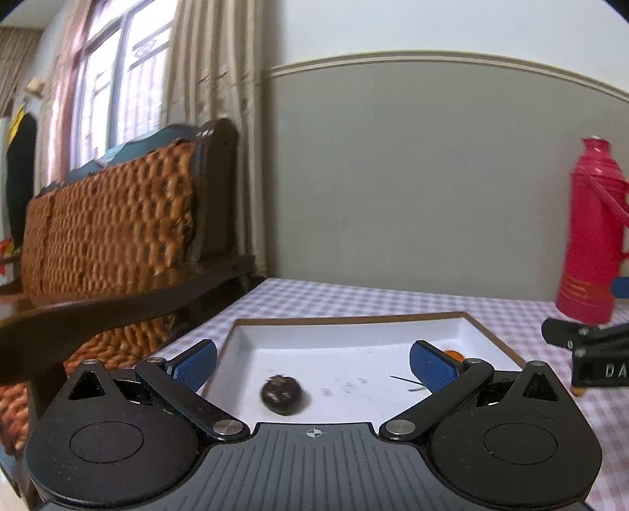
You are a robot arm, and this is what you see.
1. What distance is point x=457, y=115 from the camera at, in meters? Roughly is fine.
0.53 m
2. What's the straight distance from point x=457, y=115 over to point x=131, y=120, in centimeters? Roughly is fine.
138 cm
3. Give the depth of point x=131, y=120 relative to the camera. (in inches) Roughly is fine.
43 in
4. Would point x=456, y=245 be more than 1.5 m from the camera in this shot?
No
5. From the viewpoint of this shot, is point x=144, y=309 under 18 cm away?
No
